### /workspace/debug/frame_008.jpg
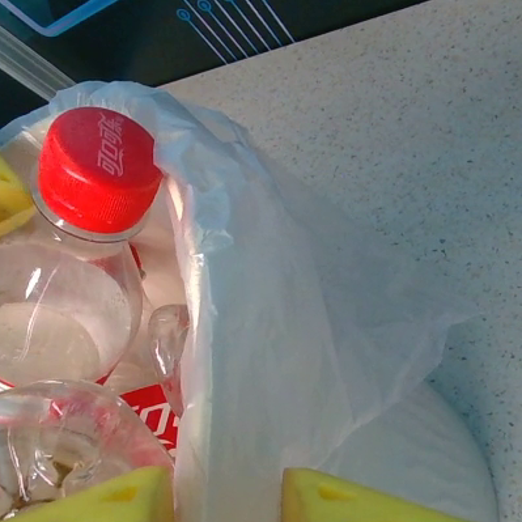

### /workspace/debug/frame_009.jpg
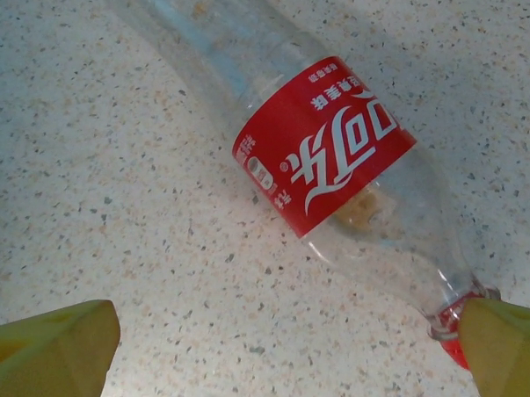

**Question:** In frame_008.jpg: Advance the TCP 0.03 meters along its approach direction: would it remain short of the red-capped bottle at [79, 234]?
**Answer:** yes

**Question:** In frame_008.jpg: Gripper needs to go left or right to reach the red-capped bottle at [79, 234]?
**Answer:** left

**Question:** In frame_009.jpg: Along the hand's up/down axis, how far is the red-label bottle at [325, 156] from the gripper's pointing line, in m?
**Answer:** 0.030 meters up

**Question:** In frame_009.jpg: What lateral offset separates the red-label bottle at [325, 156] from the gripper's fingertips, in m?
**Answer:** 0.013 meters right

